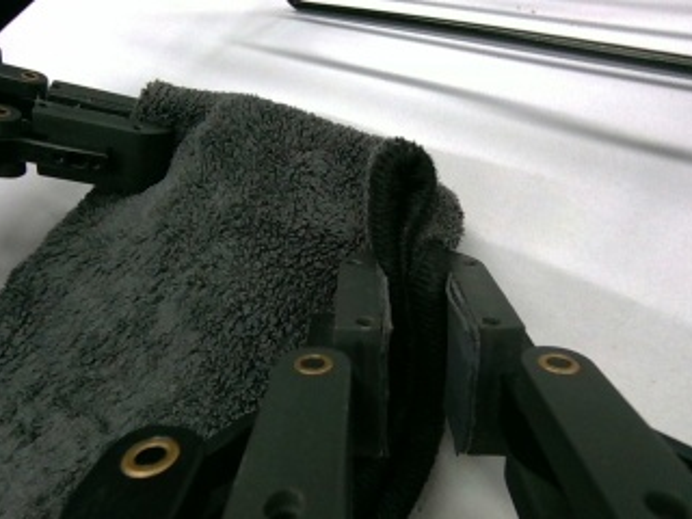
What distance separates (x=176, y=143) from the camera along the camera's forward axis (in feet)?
0.525

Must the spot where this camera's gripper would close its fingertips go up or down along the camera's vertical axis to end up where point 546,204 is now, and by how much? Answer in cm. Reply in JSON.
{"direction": "up", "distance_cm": 2.1}

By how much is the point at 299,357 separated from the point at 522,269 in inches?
2.67

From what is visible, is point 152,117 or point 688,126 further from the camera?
point 152,117

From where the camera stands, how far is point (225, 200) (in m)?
0.119

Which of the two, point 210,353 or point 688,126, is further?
point 688,126

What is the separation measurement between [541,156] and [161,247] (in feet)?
0.338

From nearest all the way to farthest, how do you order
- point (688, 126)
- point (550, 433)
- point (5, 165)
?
1. point (550, 433)
2. point (688, 126)
3. point (5, 165)

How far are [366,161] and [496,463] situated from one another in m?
0.067

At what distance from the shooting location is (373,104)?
162mm

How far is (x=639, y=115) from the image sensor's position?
120 mm

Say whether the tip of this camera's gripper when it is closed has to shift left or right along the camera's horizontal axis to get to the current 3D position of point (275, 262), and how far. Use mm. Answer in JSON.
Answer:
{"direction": "left", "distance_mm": 28}

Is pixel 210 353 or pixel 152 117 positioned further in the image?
pixel 152 117

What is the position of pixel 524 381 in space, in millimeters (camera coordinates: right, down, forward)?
(25, 17, 64)

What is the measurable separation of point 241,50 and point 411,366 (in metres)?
0.184

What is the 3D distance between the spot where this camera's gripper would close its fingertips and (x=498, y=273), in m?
0.024

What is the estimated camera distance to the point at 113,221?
0.148 metres

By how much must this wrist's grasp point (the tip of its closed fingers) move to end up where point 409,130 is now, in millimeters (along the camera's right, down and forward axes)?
(7, -48, 37)

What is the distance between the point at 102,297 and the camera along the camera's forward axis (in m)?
0.120

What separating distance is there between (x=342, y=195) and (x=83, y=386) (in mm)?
69

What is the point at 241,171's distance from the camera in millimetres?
126

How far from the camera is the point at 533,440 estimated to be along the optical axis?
0.202ft

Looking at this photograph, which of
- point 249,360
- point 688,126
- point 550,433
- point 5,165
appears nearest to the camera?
point 550,433

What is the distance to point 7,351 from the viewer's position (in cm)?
12.7

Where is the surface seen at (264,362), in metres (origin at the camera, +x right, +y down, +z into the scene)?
(-0.015, 0.019, 0.088)

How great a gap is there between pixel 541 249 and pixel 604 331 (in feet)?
0.080

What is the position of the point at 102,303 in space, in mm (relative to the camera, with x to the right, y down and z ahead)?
(-60, 11, 118)
